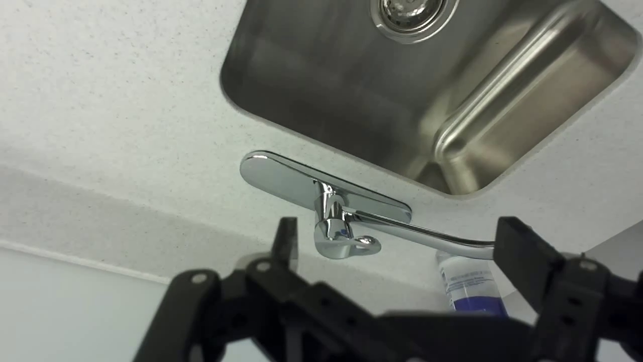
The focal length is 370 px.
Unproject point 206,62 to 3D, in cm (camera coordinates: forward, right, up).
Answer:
(37.1, -11.8, 12.0)

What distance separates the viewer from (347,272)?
623mm

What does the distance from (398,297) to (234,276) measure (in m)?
0.581

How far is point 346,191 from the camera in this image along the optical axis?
1.590 ft

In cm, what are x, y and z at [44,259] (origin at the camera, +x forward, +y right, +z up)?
(42.7, -32.2, -9.0)

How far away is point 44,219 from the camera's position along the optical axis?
0.443m

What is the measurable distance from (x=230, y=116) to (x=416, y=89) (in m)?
0.300

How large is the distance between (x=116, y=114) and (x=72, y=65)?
0.063m

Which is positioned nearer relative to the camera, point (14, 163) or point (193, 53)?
point (193, 53)

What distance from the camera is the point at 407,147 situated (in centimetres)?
62.3

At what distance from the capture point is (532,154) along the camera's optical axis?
1.533 feet

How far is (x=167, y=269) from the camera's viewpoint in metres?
0.473

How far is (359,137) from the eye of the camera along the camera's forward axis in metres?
0.595

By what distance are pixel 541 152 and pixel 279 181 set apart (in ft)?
1.094

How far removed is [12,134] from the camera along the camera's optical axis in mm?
432

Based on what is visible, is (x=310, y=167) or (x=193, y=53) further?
(x=310, y=167)

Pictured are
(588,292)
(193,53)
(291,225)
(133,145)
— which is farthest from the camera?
(133,145)

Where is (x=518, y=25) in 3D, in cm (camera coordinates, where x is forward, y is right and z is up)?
(50.0, 26.5, 21.2)

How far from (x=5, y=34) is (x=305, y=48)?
1.064 ft

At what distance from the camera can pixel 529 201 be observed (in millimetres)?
527

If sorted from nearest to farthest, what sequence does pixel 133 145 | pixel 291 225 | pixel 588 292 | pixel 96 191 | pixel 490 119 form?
pixel 588 292
pixel 291 225
pixel 133 145
pixel 96 191
pixel 490 119

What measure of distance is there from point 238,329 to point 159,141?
1.246 ft

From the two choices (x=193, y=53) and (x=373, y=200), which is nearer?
(x=193, y=53)
